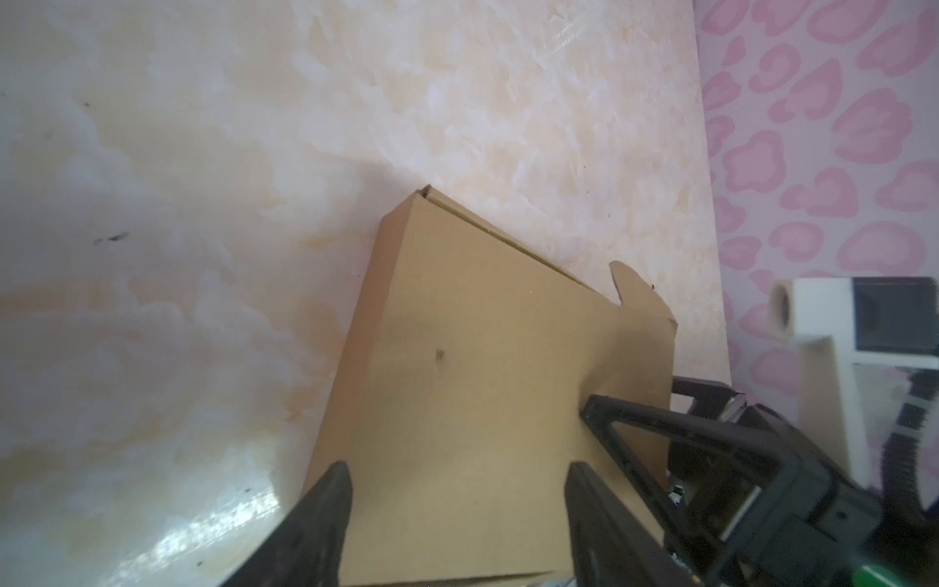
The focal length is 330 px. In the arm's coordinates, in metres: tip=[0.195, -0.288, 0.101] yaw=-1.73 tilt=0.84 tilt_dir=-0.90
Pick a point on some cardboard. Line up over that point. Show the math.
Cardboard: pixel (484, 341)
Going straight down, the gripper lands at: (388, 444)
Error right in the image ≈ 0.047 m
Error up in the image ≈ 0.037 m
Image right, in the arm's axes = (cos(yaw), sin(yaw)) = (cos(-1.73), sin(-1.73)) = (-0.159, -0.987)
Image up, in the arm's axes = (-sin(yaw), cos(yaw)) = (0.987, -0.159)
Move = error right * image right + error up * image up = 0.047 * (-0.159, -0.987) + 0.037 * (0.987, -0.159) = (0.029, -0.052) m
Target = tip + move = (0.195, -0.288) + (0.029, -0.052) = (0.224, -0.340) m
Distance to move = sqrt(0.029^2 + (-0.052)^2) = 0.060 m
Lined up before the move (within 0.02 m)? 0.060 >= 0.02, so no
